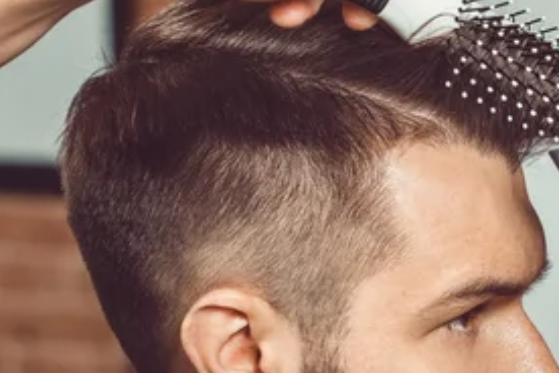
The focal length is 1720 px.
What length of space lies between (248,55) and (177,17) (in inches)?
3.4

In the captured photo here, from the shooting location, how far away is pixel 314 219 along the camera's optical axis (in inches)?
48.9

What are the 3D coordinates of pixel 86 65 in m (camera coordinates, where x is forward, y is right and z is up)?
(3.67, -0.41, 0.25)

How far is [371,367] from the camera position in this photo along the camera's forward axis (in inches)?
48.4

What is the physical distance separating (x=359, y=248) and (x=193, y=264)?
12cm

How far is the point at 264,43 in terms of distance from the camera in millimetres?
1253

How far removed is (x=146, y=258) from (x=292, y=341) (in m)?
0.13

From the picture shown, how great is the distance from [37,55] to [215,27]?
2502mm

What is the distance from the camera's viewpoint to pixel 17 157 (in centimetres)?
377

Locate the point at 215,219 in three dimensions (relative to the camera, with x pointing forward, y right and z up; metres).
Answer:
(1.24, -0.05, -0.02)

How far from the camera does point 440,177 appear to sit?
49.1 inches

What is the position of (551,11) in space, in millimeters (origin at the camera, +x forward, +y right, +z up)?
(3374, 537, 346)

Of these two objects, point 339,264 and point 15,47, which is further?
point 339,264

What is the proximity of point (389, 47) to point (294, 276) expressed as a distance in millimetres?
184

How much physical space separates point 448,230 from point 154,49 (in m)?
0.26

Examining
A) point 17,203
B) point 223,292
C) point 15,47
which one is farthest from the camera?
point 17,203

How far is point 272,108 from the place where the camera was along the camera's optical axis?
1.23m

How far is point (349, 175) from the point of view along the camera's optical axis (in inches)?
49.0

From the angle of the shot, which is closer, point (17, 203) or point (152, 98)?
point (152, 98)

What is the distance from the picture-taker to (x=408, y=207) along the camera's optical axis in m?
1.23

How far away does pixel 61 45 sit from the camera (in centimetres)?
370

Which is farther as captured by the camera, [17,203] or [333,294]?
[17,203]

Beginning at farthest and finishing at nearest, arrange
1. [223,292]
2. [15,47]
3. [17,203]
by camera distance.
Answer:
[17,203] > [223,292] > [15,47]
